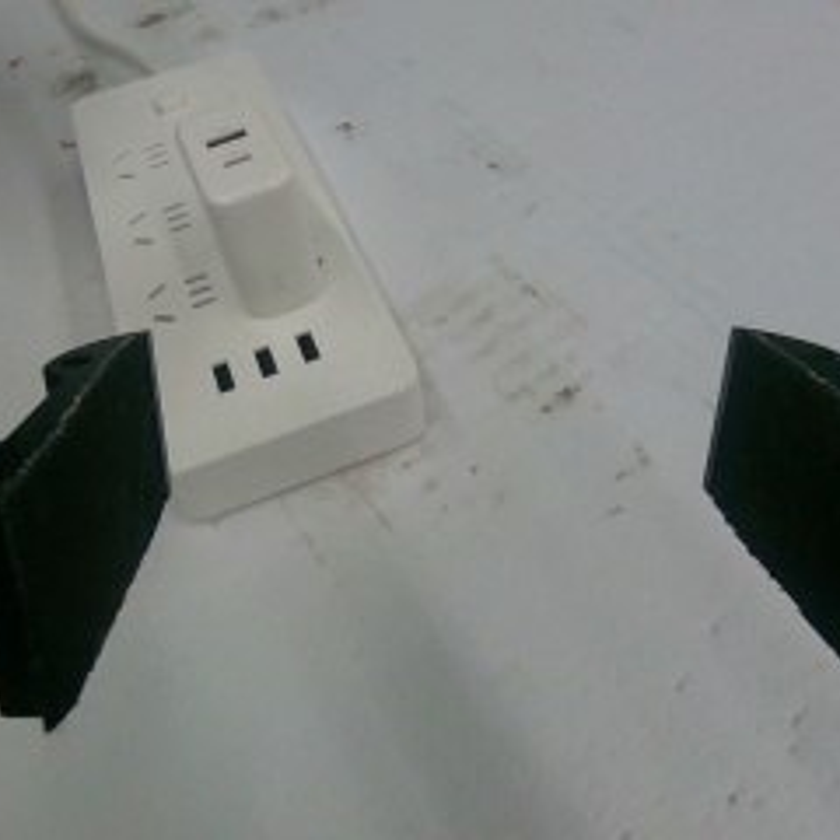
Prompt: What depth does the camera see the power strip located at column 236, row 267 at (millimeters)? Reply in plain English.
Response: Maybe 241 millimetres.

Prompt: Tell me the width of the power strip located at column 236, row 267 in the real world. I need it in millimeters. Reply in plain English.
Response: Probably around 85 millimetres.

